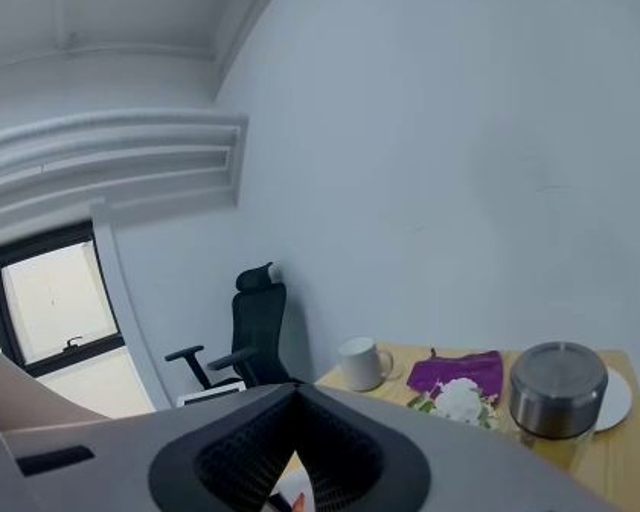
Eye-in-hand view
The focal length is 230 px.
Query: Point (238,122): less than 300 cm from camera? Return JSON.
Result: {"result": true}
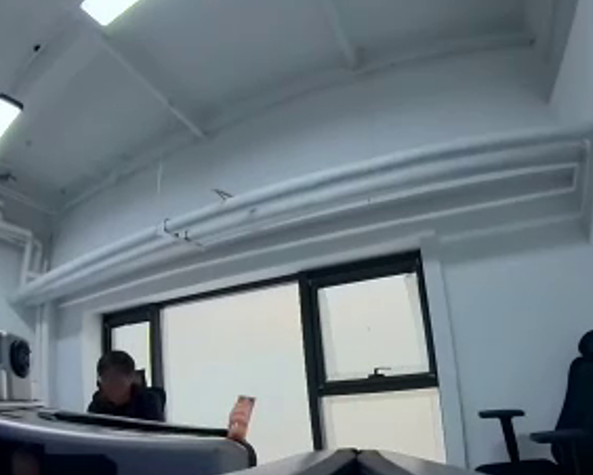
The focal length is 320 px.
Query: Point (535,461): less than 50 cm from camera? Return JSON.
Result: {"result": false}
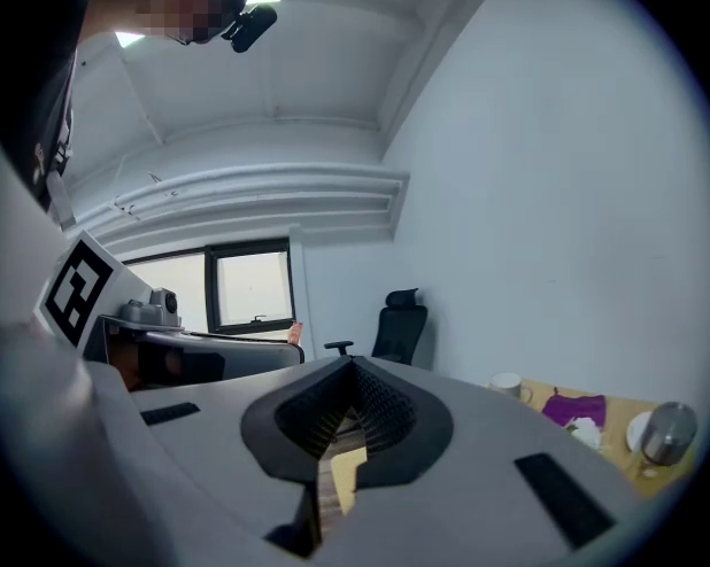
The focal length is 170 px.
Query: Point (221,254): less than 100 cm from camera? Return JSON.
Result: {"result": false}
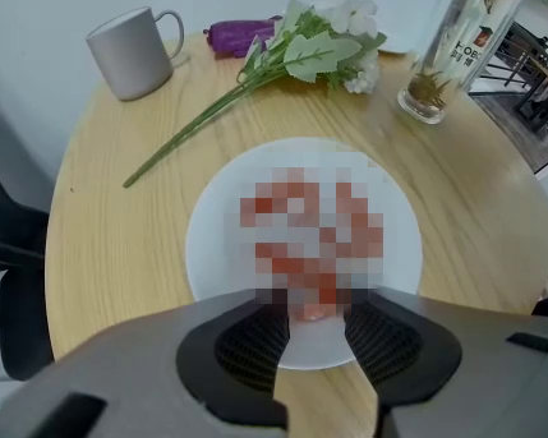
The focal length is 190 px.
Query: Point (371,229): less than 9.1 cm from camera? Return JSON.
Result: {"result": false}
